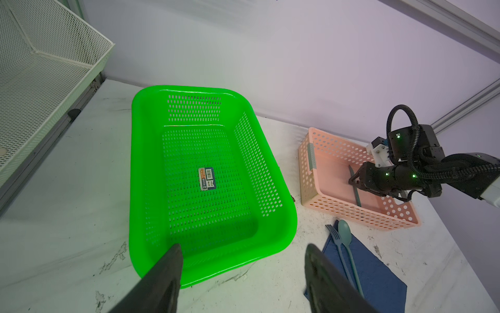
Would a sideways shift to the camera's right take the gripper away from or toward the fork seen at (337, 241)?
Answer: toward
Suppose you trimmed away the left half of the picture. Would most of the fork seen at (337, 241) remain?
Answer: yes
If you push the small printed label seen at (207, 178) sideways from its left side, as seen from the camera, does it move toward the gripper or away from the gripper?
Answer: toward the gripper
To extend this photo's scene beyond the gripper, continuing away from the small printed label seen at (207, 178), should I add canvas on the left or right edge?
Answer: right
